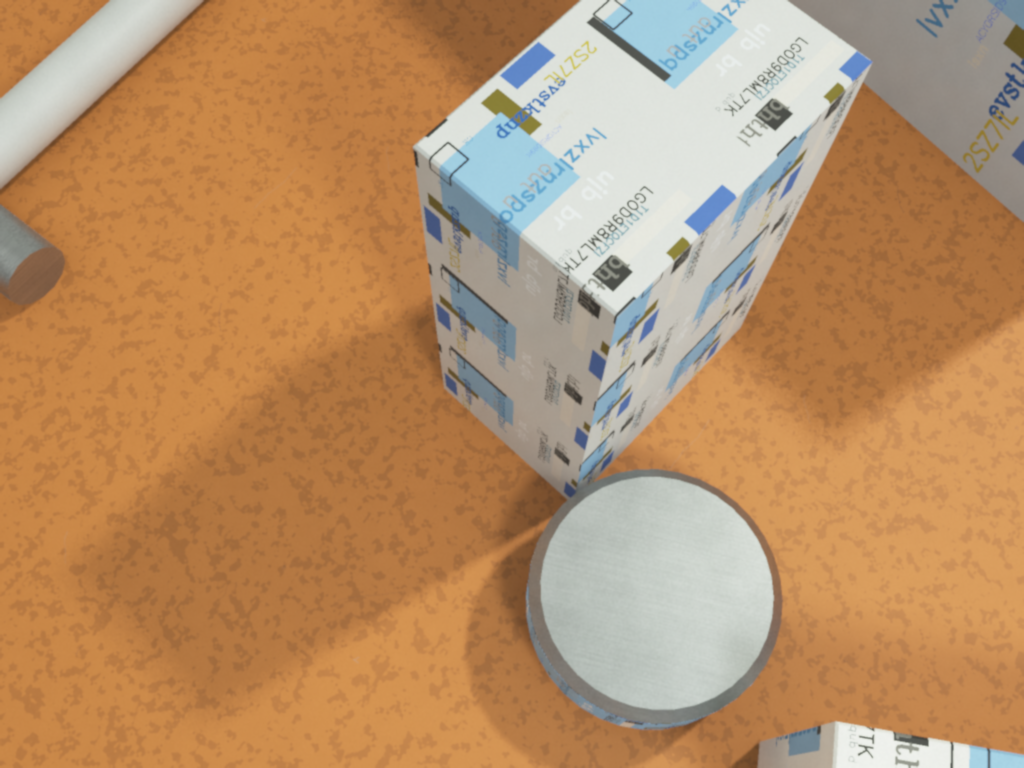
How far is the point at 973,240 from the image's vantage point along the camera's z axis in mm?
455

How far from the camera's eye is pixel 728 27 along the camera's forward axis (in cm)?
28.6

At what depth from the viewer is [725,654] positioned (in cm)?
36.0

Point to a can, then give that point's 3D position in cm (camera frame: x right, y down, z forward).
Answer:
(653,599), at (4.7, 7.1, 36.6)

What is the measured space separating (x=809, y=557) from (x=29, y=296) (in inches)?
12.36

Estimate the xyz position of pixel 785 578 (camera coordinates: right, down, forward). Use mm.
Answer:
(99, 71, 405)

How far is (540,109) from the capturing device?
10.87 inches

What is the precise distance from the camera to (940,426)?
1.398 ft

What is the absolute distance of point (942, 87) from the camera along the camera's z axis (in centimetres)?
44.6

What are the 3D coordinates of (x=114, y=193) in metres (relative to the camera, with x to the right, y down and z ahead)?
(-0.164, -0.079, 0.459)

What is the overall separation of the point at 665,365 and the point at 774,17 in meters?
0.116

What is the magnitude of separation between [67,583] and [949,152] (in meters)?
0.388

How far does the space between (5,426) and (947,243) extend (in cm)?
37.9

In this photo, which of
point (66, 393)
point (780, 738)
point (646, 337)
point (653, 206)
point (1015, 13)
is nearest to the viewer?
point (653, 206)

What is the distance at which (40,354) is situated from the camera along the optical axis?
43.3cm

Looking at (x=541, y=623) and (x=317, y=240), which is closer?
(x=541, y=623)

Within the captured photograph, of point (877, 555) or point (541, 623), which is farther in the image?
point (877, 555)

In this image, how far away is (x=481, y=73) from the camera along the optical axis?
0.482m
